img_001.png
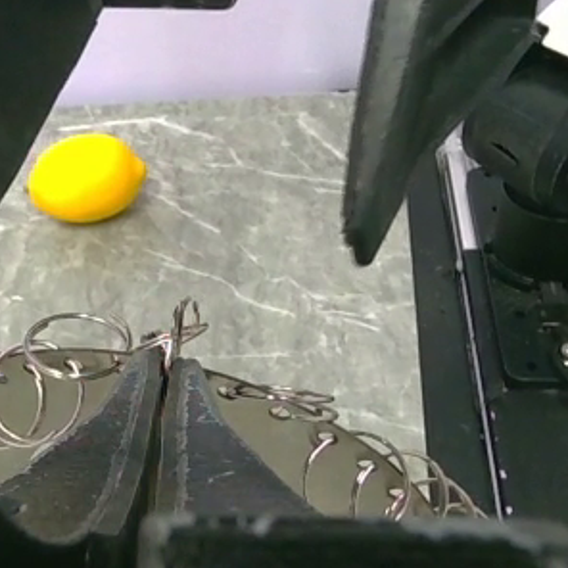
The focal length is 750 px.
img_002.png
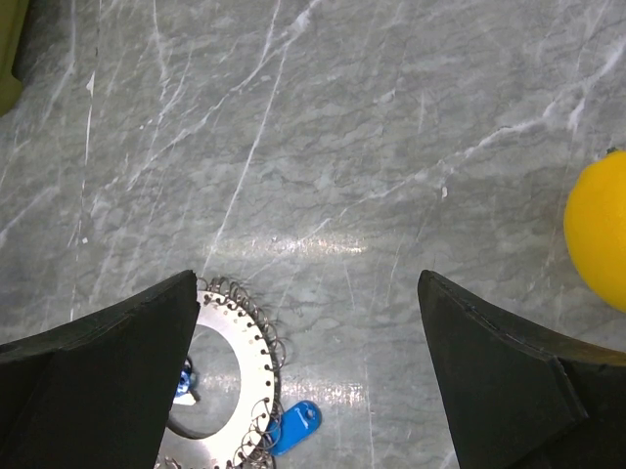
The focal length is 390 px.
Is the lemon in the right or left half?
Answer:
right
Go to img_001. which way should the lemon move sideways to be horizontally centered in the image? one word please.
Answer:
right
